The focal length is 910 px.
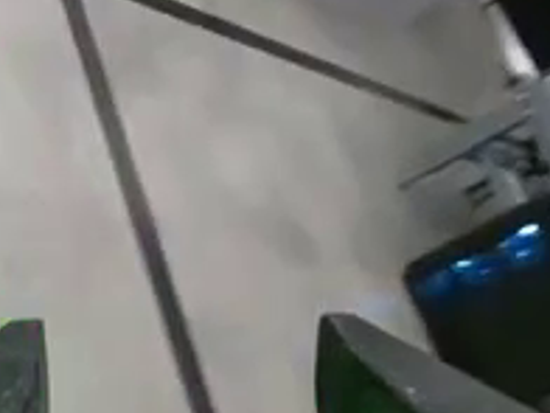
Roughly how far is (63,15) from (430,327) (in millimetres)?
1363

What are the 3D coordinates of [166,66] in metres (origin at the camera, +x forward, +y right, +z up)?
(2.296, -0.276, 0.352)

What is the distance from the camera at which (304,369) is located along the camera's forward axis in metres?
2.08

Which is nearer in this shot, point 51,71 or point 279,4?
point 51,71

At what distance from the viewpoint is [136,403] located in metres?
1.60

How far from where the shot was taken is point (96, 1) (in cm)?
218.0

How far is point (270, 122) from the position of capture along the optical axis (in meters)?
2.58

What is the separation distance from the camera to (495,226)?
2.63 metres

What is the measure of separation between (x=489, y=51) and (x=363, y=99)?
1489mm

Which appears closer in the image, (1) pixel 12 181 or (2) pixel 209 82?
(1) pixel 12 181

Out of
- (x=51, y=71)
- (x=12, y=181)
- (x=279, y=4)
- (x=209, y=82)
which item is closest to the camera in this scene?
(x=12, y=181)

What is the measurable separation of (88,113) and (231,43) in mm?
819

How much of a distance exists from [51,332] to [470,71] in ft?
10.36

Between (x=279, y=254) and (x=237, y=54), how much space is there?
682 mm

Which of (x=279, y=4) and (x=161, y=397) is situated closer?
(x=161, y=397)

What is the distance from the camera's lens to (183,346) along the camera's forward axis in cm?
179.0

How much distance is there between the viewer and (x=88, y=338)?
1.58 metres

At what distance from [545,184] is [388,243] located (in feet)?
1.85

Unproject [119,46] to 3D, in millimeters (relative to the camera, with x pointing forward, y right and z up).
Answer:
(2161, -374, 382)

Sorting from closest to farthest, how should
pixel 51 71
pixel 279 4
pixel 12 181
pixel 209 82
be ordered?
1. pixel 12 181
2. pixel 51 71
3. pixel 209 82
4. pixel 279 4

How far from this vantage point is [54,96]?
6.117ft

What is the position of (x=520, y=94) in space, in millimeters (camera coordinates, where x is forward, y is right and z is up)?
(2955, 712, 336)

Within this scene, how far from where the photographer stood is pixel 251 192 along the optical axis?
230.3 cm
